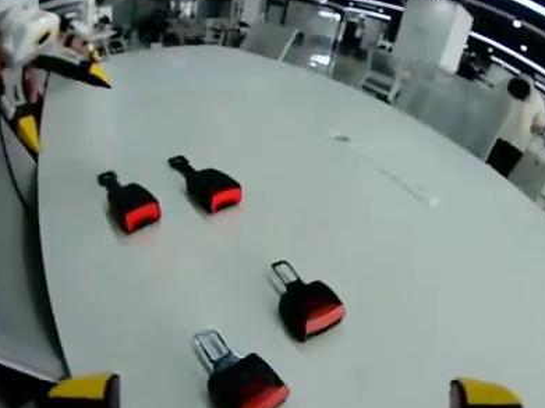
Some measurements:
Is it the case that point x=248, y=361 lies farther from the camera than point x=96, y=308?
no
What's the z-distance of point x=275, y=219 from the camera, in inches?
14.7 inches
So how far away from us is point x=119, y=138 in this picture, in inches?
19.6 inches
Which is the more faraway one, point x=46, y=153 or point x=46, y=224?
point x=46, y=153
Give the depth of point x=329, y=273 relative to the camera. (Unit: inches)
12.3 inches
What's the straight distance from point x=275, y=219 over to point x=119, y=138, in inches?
13.8 inches
